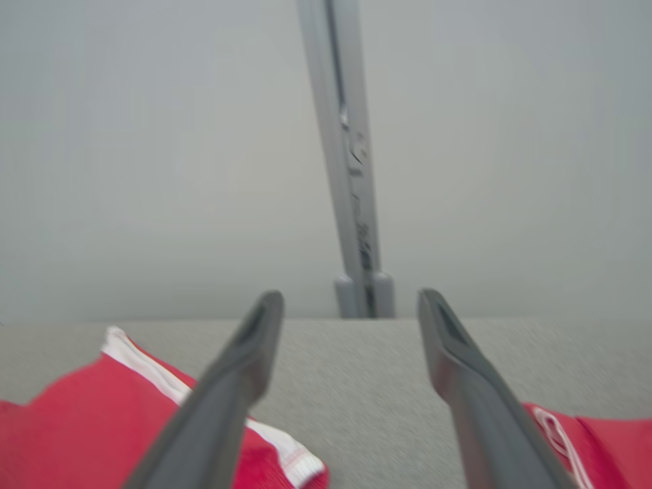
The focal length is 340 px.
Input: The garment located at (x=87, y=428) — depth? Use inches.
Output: Approx. 10.5 inches
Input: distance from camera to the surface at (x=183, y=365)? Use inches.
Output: Approx. 13.7 inches
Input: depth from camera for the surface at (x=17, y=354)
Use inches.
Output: Approx. 16.6 inches
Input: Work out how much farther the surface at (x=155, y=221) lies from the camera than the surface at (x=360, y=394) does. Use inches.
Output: Approx. 14.6 inches
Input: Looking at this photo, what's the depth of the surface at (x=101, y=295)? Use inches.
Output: Approx. 30.6 inches
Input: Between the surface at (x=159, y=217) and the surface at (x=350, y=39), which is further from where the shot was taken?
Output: The surface at (x=159, y=217)
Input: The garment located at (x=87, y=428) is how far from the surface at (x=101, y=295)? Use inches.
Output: Approx. 23.6 inches
